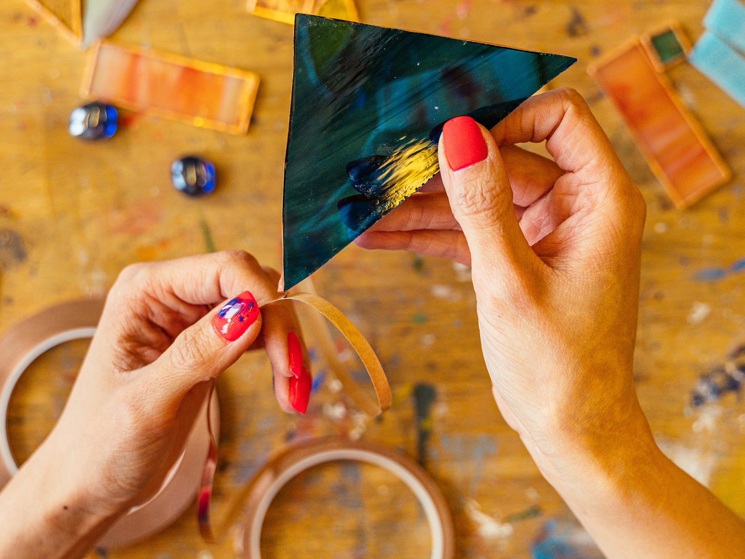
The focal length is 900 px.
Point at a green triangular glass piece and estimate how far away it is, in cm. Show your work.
Position in the image: (380, 122)
Opposite edges: (282, 209), (485, 44)
Size in the image = sqrt((485 - 282)**2 + (209 - 44)**2) = 262 px
Actual size ~ 7.8 cm
Depth = focal length * actual size / size in the image = 900 * 7.8 / 262 = 26.8 cm
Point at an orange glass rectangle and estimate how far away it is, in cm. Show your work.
Position in the image: (171, 87)
Opposite edges: (85, 68), (254, 105)
Size in the image = sqrt((254 - 85)**2 + (105 - 68)**2) = 173 px
Actual size ~ 6.5 cm
Depth = focal length * actual size / size in the image = 900 * 6.5 / 173 = 33.8 cm
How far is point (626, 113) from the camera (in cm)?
34.4
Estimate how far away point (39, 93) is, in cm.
34.1
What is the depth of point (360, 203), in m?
0.273
